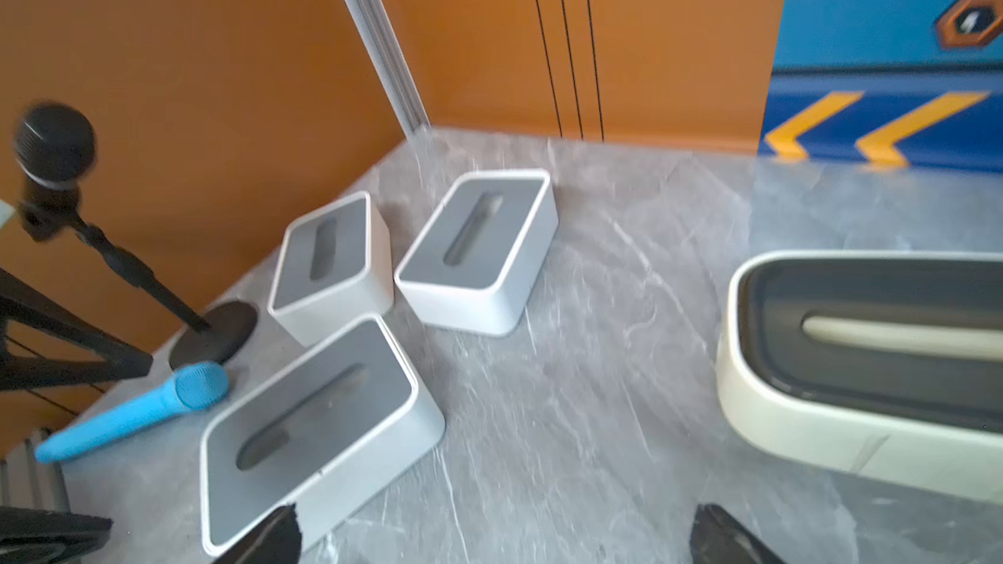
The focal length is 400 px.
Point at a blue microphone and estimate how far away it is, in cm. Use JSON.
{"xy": [196, 386], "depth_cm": 43.7}
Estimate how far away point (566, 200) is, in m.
0.51
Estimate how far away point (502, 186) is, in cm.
46.6
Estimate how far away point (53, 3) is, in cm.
44.0
